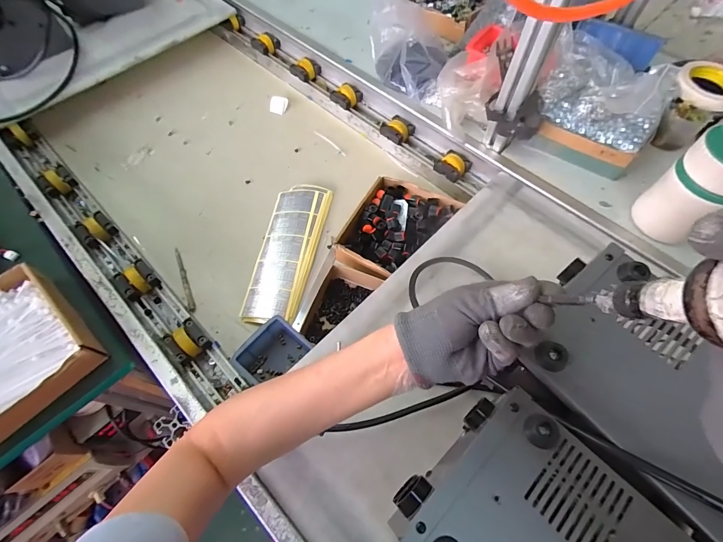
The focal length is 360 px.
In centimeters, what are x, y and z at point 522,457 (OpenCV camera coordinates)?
(12.8, 14.9, 28.5)

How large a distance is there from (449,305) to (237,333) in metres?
0.430

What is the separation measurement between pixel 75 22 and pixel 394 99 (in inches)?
32.86

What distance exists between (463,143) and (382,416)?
20.21 inches

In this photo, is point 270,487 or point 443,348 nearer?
point 443,348

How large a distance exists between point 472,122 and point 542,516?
25.07 inches

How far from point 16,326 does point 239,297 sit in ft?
0.948

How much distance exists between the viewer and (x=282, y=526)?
395 millimetres

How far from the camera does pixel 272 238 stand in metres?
0.677

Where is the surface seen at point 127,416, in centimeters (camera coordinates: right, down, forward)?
(-44.9, 27.8, 68.8)

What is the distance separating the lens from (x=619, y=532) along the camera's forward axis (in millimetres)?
260

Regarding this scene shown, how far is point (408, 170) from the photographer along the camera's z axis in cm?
74.8

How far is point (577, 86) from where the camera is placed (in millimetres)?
619

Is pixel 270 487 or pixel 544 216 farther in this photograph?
pixel 544 216

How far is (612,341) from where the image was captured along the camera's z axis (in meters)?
0.323

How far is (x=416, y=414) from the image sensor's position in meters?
0.440

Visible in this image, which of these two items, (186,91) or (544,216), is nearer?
(544,216)

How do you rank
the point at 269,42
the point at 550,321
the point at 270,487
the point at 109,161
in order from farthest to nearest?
the point at 269,42 → the point at 109,161 → the point at 270,487 → the point at 550,321

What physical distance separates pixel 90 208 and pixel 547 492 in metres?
0.791

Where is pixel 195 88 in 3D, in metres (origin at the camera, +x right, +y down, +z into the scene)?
(-0.435, -0.478, 0.942)

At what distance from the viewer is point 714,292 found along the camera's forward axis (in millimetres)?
126

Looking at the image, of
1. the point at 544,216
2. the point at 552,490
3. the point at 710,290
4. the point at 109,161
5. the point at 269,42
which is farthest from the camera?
the point at 269,42

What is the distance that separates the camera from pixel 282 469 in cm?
43.3
